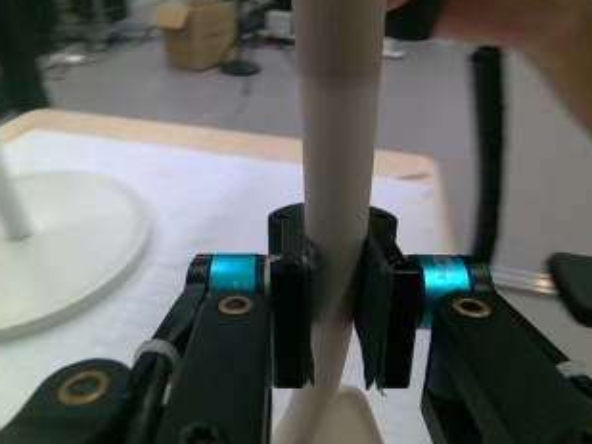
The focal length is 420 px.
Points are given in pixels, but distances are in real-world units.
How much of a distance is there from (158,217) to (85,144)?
0.185m

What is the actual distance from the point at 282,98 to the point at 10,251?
213.6cm

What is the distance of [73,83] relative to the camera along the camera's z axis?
7.742 ft

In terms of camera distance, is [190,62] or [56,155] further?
[190,62]

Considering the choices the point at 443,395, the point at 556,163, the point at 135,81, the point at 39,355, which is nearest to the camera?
the point at 443,395

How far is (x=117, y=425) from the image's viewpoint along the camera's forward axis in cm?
5.1

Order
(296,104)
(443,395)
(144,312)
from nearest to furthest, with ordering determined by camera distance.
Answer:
(443,395) → (144,312) → (296,104)

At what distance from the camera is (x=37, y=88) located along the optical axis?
1.189m

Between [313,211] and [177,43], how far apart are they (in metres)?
2.802

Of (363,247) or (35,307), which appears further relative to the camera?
(35,307)

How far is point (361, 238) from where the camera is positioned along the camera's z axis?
0.291 feet

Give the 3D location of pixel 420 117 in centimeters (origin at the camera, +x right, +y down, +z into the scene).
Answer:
(67.0, -56.3, 224.5)

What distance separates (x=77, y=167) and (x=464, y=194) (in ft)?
4.911

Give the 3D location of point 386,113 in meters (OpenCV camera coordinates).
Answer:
(0.488, -0.588, 2.258)

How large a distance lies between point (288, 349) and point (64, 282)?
27.4 centimetres

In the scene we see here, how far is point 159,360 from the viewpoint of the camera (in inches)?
2.53

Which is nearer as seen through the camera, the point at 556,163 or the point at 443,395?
the point at 443,395

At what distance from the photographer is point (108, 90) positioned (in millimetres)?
2286

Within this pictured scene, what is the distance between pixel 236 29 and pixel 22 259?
2839 millimetres

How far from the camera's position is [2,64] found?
3.680 ft

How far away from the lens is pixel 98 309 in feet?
0.961

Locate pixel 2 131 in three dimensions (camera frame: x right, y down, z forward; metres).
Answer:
(-0.399, -0.124, 0.549)

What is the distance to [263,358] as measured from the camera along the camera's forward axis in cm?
5.8
